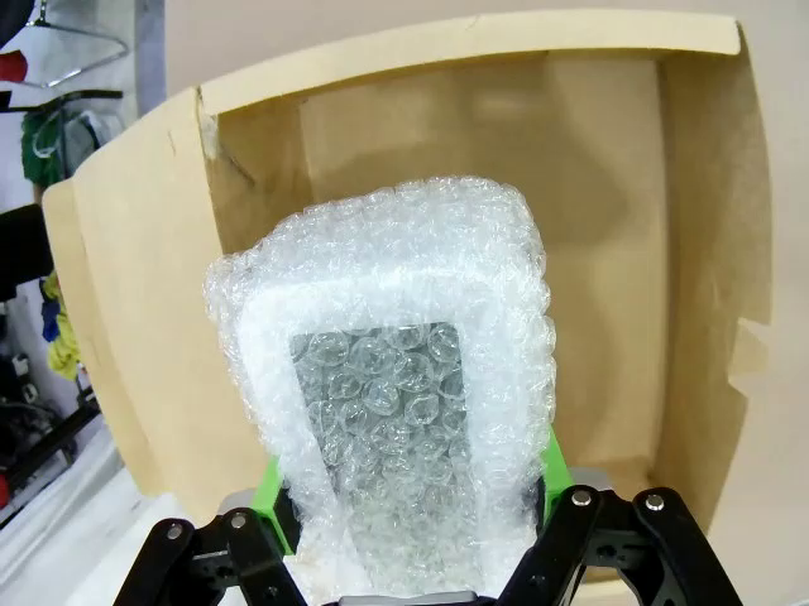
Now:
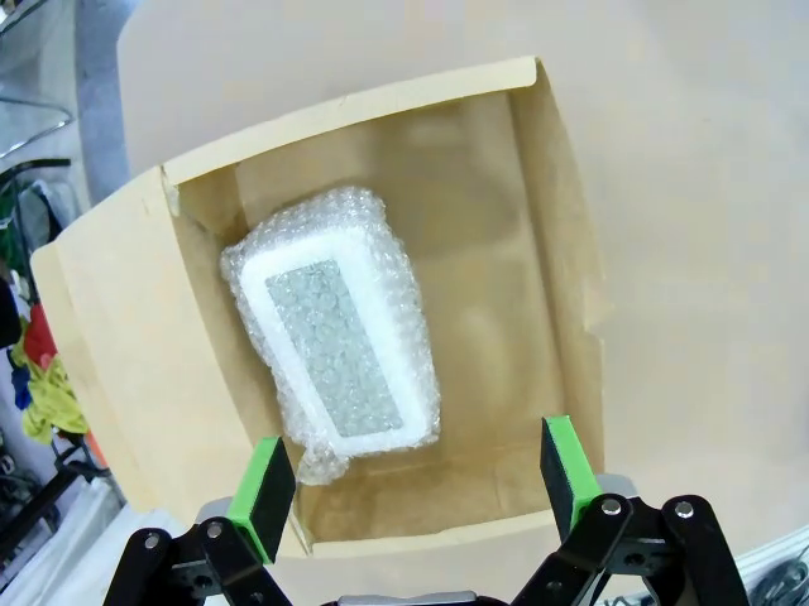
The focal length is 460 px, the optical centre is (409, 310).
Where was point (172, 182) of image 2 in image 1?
[209, 111]
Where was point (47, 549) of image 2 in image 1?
[59, 484]
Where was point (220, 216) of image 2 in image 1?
[275, 166]
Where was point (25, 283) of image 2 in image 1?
hidden
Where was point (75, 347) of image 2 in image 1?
[85, 305]
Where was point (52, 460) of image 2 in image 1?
[75, 394]
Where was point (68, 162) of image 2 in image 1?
[120, 94]
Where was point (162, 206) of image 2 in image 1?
[194, 143]
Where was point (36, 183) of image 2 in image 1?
[84, 114]
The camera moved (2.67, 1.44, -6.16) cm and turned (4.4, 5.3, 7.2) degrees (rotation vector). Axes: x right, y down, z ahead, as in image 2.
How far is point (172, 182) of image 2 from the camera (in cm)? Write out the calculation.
Same point in image 1: (209, 111)
Lens distortion: too large to triangulate
Depth by eye ~ 19.2 cm
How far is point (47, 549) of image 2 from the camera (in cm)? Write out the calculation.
Same point in image 1: (59, 484)
Lens distortion: too large to triangulate
Depth by eye ~ 106.8 cm
